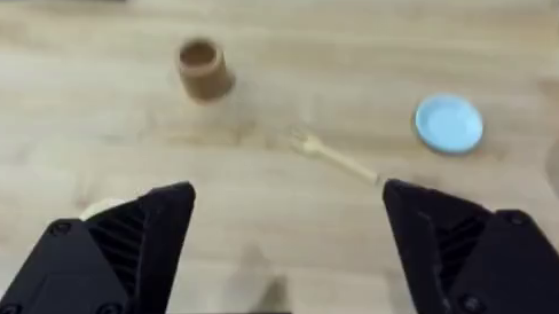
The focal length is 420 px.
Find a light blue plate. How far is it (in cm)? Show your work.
Pixel: (449, 123)
Edges: (412, 123), (482, 123)
Size in the image = 482 - 412 = 70 px
Physical size: about 8.5 cm
Distance = focal length * physical size / size in the image = 420 * 8.5 / 70 = 51.0 cm
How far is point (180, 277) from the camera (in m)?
0.43
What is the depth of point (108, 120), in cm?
51.8
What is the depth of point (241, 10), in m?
0.61
